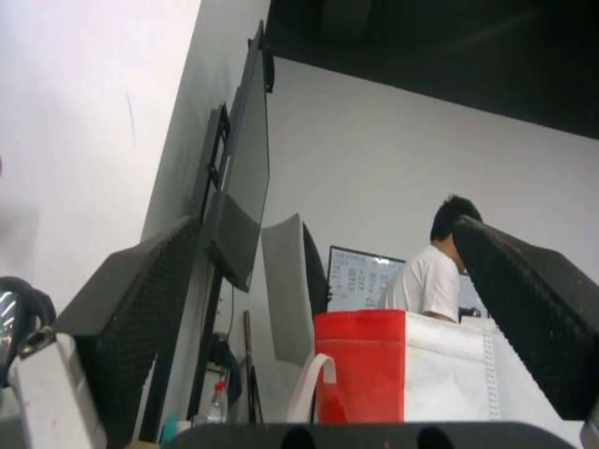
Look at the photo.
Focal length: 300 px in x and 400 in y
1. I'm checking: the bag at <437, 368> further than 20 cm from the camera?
yes
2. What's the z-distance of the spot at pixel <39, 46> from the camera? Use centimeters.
96.6 cm, roughly.
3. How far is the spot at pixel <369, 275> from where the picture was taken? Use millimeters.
About 2723 mm from the camera.
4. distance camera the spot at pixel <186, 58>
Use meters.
Looks like 0.990 m.
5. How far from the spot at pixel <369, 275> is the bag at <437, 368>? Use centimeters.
The distance is about 245.7 cm.
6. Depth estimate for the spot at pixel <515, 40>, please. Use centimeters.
344.1 cm.
